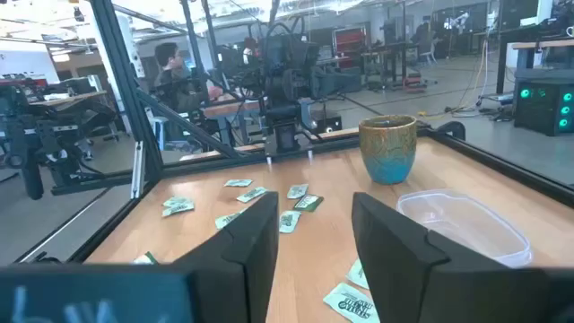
Less than 2 m from the camera: is that where the point at (335, 24) is? (Y/N)
N.
How far back from the lens is the point at (27, 137)?
The point at (27, 137) appears at a camera distance of 0.657 m.
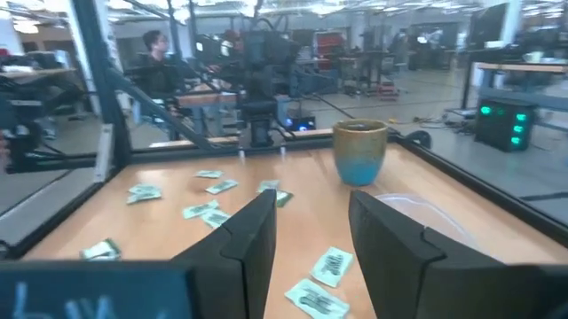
Less than 0.3 m from the camera: is that where the point at (409, 140) is? (Y/N)
N.
How far back from the lens is the point at (169, 255)?
The point at (169, 255) appears at a camera distance of 0.380 m.
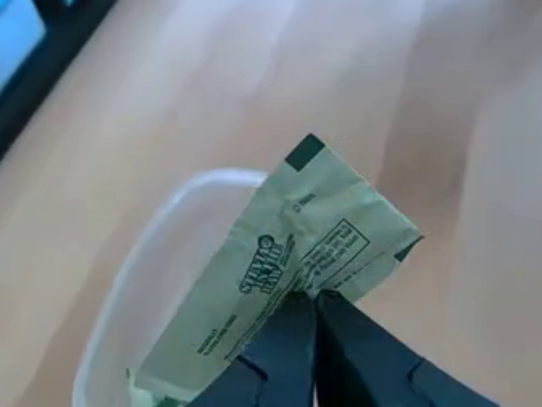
Less than 0.2 m from the camera: is that where the point at (299, 175) is? (Y/N)
Y.
How far back from the lens is the point at (176, 247)?
The point at (176, 247) appears at a camera distance of 0.283 m.
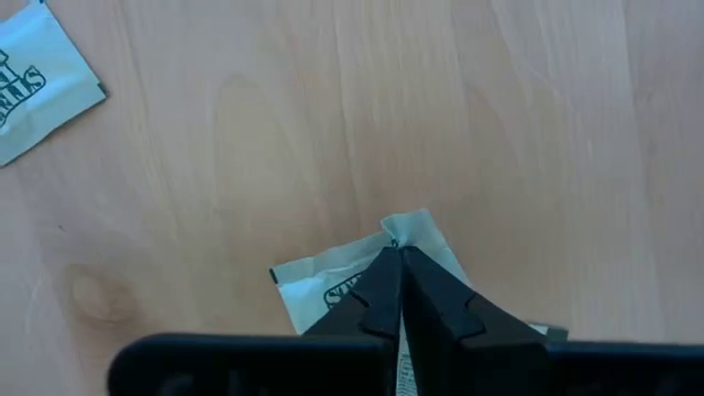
Less than 0.2 m from the camera: is that where the point at (282, 157) is? (Y/N)
Y.
How far back from the lens is the point at (201, 319)?
The point at (201, 319) appears at a camera distance of 0.106 m.
